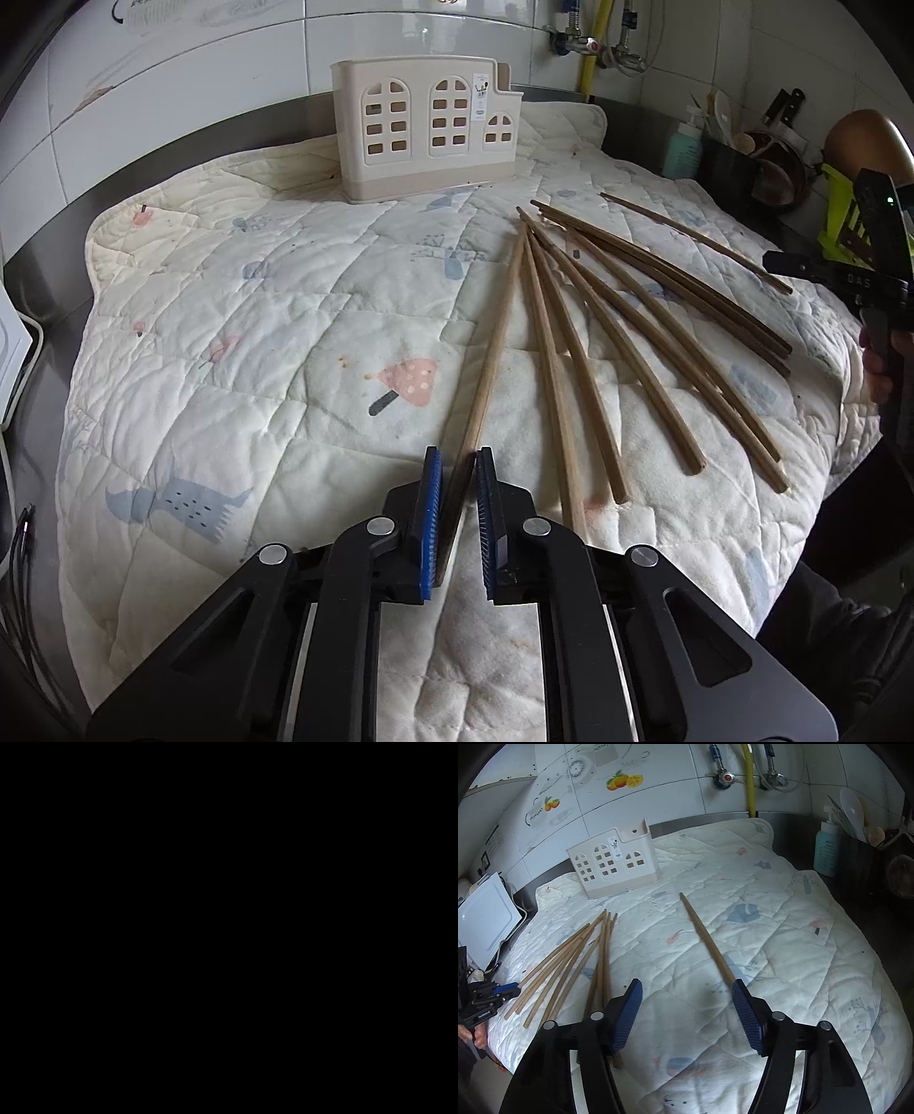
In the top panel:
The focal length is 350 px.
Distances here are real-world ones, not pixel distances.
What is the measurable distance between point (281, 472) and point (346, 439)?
3.0 cm

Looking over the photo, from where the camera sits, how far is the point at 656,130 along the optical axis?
0.520 m

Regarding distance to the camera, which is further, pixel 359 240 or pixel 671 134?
pixel 671 134

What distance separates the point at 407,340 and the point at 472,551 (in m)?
0.103

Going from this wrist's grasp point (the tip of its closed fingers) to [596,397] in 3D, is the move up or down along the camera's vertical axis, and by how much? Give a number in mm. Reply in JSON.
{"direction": "up", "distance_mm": 23}

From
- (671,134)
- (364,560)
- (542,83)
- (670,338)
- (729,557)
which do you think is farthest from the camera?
(671,134)

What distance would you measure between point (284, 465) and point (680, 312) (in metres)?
0.240

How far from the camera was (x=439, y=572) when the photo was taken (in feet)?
0.328

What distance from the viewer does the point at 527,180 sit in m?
0.355

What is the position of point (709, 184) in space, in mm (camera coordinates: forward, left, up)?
(443, -442, 329)

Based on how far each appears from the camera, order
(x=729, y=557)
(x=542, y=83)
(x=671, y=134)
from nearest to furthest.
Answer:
(x=729, y=557), (x=542, y=83), (x=671, y=134)

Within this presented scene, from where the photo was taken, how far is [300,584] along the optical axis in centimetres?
6.2

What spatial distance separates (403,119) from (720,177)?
1.768 feet

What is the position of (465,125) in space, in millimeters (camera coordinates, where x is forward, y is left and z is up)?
(283, -4, 236)

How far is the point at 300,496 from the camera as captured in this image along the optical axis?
0.376 feet

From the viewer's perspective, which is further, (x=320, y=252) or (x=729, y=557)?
(x=320, y=252)

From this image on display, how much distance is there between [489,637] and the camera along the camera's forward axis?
85 mm

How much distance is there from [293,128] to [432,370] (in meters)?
0.343

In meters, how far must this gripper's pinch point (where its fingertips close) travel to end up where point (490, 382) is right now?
0.038

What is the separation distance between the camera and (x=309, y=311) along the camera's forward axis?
0.185 metres

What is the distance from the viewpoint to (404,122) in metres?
0.256

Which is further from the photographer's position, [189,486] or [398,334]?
[398,334]

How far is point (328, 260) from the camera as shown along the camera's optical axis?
0.731 feet

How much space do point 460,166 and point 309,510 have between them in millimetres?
331

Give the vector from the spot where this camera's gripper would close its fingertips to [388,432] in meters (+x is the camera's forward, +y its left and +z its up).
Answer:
(0.005, 0.028, 0.010)

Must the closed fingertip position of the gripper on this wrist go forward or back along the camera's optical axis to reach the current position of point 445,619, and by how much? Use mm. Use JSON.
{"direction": "back", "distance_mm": 41}

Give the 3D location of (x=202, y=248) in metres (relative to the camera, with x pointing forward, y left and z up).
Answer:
(0.250, 0.241, 0.114)
